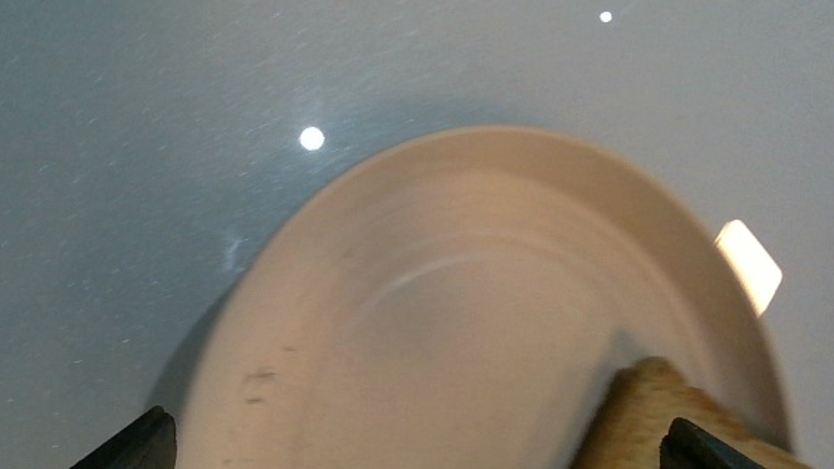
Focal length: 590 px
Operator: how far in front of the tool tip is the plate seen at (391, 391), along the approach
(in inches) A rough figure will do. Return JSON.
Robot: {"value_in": 3}
